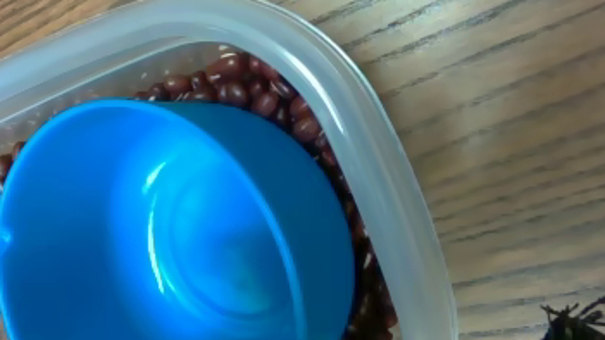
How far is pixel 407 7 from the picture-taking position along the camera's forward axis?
0.17 metres

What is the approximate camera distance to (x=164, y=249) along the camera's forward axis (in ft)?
0.55

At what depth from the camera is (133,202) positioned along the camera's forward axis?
0.16 m

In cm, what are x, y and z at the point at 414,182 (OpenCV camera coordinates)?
(3.5, 0.4, 17.6)

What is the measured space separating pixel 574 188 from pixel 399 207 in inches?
3.35

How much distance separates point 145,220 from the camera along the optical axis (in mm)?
167

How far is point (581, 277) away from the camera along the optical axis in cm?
17.0

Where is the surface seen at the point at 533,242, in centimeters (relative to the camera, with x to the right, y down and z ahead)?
(6.9, 2.1, 17.2)

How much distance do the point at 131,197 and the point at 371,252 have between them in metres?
0.07

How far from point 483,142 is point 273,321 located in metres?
0.08

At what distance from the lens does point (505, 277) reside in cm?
17.6

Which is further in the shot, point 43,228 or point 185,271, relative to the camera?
point 185,271

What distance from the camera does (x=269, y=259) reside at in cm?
16.0

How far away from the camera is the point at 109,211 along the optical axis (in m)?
0.16

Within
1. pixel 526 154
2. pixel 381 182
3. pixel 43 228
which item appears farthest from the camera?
pixel 526 154

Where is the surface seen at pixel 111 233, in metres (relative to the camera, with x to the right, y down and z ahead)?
(-0.056, 0.019, 0.162)

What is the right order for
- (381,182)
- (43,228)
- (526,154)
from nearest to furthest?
(381,182), (43,228), (526,154)

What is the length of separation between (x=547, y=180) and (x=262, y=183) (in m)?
0.10

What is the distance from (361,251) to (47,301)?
0.08 m

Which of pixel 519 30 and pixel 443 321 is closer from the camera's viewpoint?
pixel 443 321

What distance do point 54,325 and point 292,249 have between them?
7.8cm

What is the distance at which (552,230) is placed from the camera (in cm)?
16.9
